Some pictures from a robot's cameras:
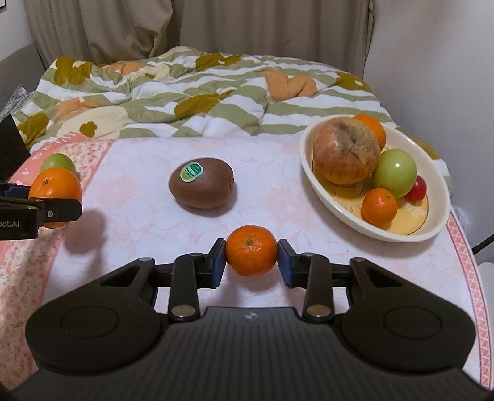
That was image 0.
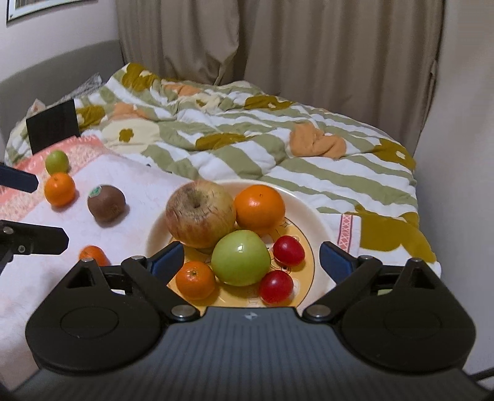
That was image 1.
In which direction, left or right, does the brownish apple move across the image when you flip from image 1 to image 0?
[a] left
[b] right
[b] right
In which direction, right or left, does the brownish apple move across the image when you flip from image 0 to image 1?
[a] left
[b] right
[a] left
